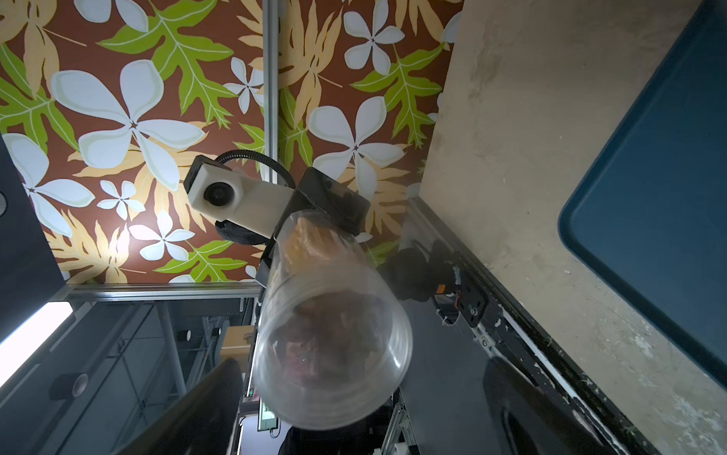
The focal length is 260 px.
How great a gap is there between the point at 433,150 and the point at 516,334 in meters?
0.434

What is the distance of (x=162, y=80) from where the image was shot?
1.763 feet

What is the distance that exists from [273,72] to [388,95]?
0.277 m

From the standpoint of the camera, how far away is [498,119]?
453 mm

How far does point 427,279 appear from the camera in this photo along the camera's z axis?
535 millimetres

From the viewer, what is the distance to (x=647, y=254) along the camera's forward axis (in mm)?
257

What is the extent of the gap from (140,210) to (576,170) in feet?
2.889

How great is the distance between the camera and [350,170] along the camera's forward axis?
72.2cm

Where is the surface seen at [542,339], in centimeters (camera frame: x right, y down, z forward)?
(25.0, 14.5, 36.7)

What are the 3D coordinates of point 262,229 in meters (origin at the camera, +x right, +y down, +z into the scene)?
(-0.096, 0.001, 0.245)

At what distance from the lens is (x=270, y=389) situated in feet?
0.313

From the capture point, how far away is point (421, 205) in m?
0.726

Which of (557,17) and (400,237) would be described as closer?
(557,17)

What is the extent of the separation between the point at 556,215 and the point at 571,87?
152 millimetres

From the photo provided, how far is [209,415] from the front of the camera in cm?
7.6

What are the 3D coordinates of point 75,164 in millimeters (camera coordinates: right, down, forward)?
(-643, -130, 567)

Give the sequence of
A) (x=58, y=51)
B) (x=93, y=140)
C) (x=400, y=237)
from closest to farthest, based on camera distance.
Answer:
(x=58, y=51) < (x=93, y=140) < (x=400, y=237)

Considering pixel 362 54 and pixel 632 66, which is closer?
pixel 632 66

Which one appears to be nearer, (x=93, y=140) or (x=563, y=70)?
(x=563, y=70)

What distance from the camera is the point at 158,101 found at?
1.807 ft

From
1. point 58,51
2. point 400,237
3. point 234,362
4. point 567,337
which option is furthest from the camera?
point 400,237

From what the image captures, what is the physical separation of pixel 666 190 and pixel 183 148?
80.2 centimetres

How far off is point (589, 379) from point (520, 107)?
0.357 m
